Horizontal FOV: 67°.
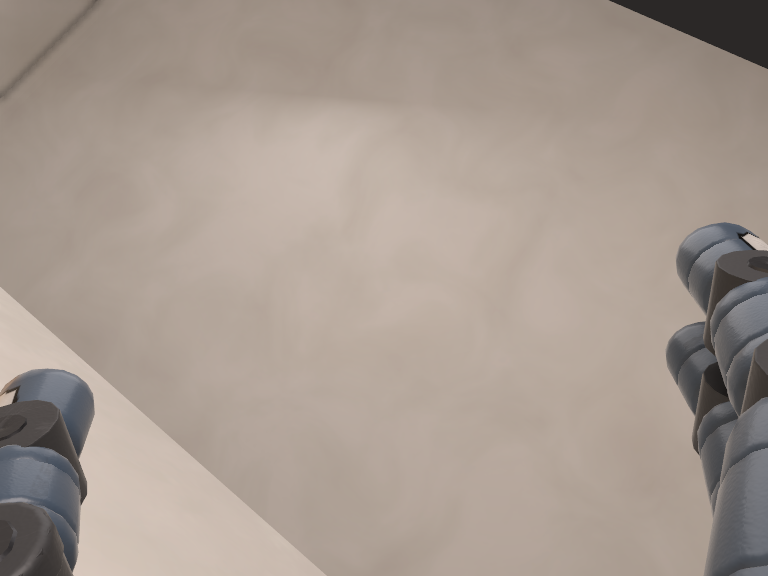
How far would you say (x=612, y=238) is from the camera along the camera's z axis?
202.8cm

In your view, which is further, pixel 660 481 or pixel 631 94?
pixel 631 94

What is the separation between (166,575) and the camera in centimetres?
37.4

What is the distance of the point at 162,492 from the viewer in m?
0.502

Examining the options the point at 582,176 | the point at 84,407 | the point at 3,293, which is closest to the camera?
the point at 84,407

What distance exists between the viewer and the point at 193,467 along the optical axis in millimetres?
632

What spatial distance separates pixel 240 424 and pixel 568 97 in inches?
67.84

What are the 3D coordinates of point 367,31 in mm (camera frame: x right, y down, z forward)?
(-70, -1091, 2454)

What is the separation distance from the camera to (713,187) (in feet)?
6.697

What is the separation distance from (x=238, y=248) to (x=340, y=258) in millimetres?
402

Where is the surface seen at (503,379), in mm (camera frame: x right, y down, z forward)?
(398, 304, 1919)

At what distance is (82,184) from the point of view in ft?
7.824

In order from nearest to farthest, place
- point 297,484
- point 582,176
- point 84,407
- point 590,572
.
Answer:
point 84,407 < point 590,572 < point 297,484 < point 582,176

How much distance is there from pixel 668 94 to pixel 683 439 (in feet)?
4.172

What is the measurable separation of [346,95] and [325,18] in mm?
420

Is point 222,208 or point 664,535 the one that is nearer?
point 664,535

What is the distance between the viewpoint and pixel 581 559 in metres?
1.722

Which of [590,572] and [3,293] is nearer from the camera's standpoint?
[3,293]

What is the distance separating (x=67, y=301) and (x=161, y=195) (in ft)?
1.778

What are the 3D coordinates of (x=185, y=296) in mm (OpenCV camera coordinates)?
(-744, 32, 2163)

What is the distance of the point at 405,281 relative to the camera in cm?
207.3

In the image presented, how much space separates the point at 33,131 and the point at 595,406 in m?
2.531

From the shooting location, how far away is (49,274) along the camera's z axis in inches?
89.24
